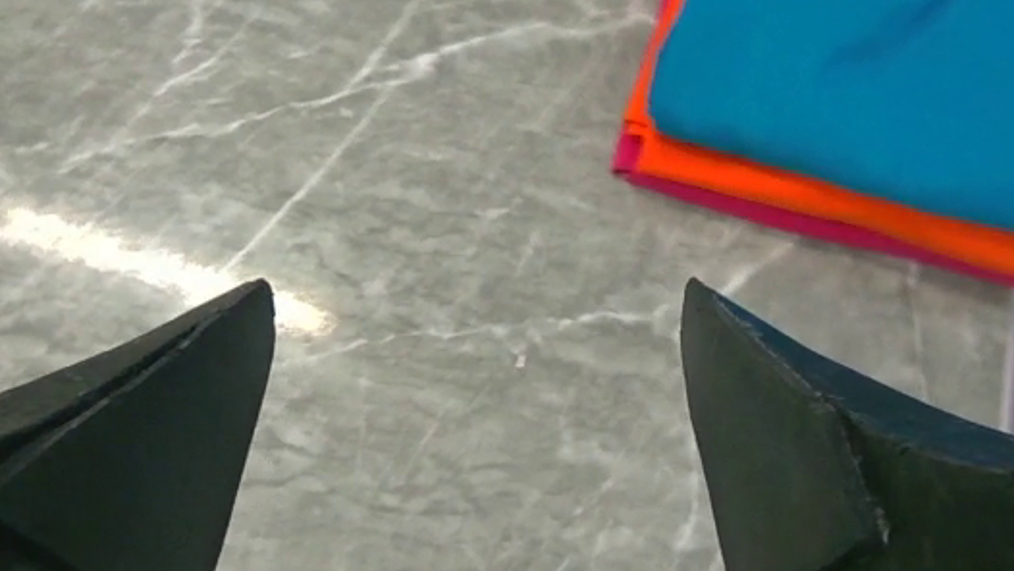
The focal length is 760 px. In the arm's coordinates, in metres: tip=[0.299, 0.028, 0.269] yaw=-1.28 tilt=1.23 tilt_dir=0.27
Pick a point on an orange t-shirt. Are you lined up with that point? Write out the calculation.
Orange t-shirt: at (993, 249)
Going straight down, the gripper lands at: (477, 416)
Offset right in the image: about 0.262 m
Offset up in the image: about 0.077 m
Image right, in the arm's axes = (cos(yaw), sin(yaw)) = (cos(-1.28), sin(-1.28)) = (0.287, -0.958)
Image up, in the arm's axes = (-sin(yaw), cos(yaw)) = (0.958, 0.287)
Move = offset right * image right + offset up * image up = 0.262 * (0.287, -0.958) + 0.077 * (0.958, 0.287) = (0.149, -0.229) m
Target = tip + move = (0.299, 0.028) + (0.149, -0.229) = (0.448, -0.201) m
Distance to move = sqrt(0.149^2 + (-0.229)^2) = 0.273 m
Lined up (within 0.02 m)? 0.273 >= 0.02, so no
